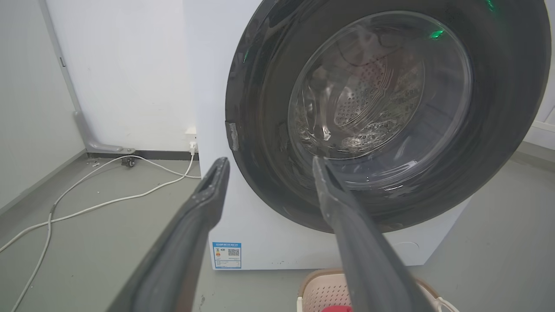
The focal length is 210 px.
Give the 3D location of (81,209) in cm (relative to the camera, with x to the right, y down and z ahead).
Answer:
(-74.0, 23.1, 77.4)

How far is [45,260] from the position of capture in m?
0.591

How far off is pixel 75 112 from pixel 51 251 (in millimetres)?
596

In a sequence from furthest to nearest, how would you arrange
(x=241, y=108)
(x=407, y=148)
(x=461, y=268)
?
(x=461, y=268) > (x=407, y=148) > (x=241, y=108)

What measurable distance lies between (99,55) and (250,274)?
0.994 metres

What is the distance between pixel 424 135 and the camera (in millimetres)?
408

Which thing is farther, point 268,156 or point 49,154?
point 49,154

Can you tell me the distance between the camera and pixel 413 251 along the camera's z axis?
57.6cm

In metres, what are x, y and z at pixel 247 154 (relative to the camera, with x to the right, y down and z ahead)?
(-0.049, 0.010, 0.352)

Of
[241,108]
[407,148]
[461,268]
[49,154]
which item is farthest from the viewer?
[49,154]

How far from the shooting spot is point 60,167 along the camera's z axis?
0.880 meters

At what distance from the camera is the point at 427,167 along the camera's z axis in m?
0.405

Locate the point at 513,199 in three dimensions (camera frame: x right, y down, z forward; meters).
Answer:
(0.962, 0.206, 0.811)

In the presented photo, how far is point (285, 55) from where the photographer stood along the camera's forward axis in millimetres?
290

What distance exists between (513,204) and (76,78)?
1.855 m

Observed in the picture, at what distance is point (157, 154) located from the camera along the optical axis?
1.080m

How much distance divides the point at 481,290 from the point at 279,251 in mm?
559

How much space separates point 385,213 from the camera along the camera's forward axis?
1.416 ft

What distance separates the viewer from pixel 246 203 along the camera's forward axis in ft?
1.493

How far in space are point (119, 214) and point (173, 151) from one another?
39.3 cm

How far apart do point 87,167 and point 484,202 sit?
1774 millimetres

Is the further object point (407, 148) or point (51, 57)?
point (51, 57)

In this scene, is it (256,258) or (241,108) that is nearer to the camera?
(241,108)
